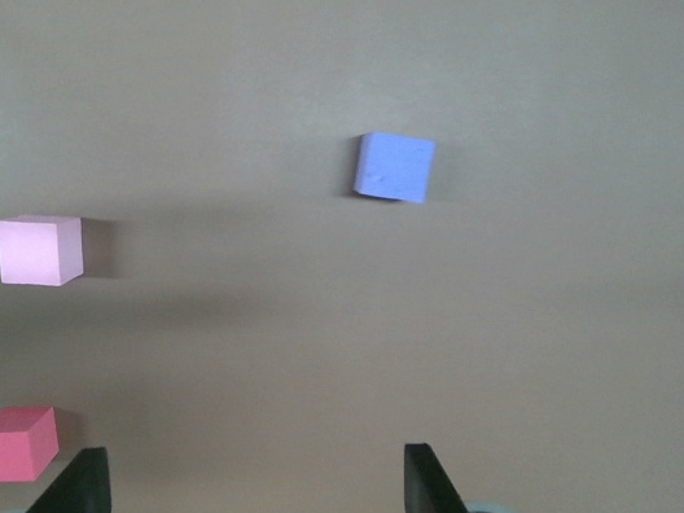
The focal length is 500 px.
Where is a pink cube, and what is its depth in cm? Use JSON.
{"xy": [39, 248], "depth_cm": 48.7}
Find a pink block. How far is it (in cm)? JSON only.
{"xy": [17, 442], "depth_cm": 53.4}
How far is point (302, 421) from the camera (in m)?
0.59
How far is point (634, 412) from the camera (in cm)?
59.3
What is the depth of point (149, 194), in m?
0.54
